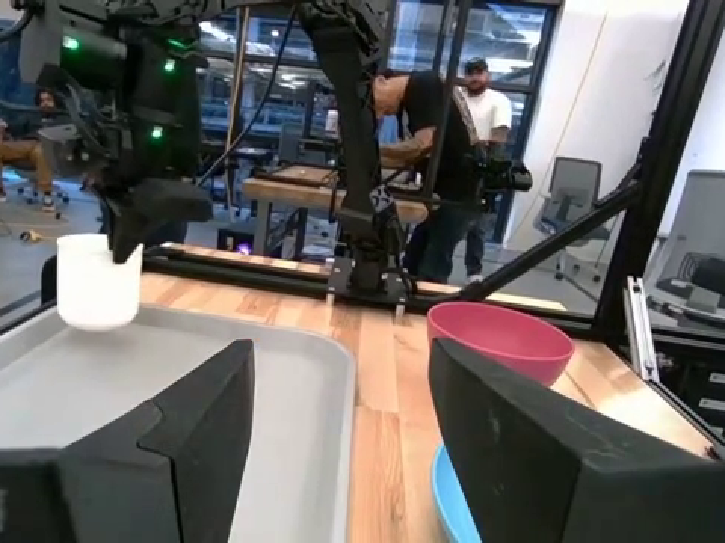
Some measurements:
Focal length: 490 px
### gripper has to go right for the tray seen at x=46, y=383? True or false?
false

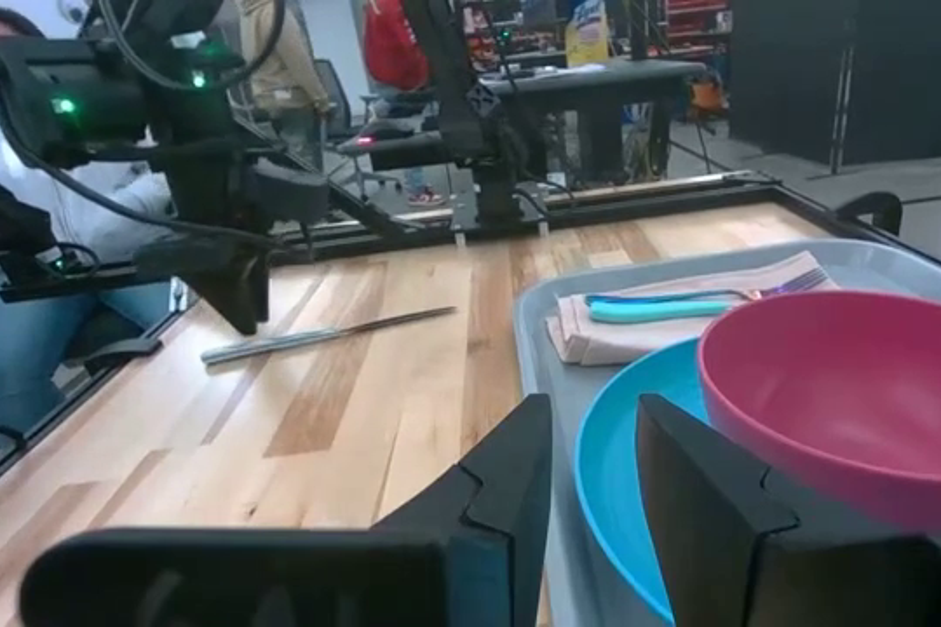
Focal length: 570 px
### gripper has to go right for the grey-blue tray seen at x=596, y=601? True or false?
true

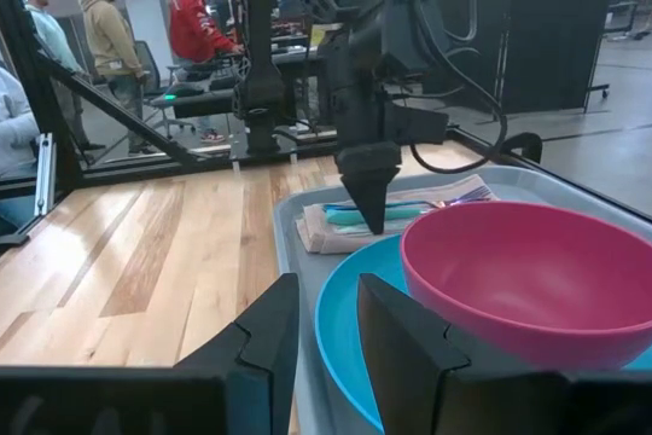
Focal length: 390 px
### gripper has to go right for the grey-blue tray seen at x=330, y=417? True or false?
true

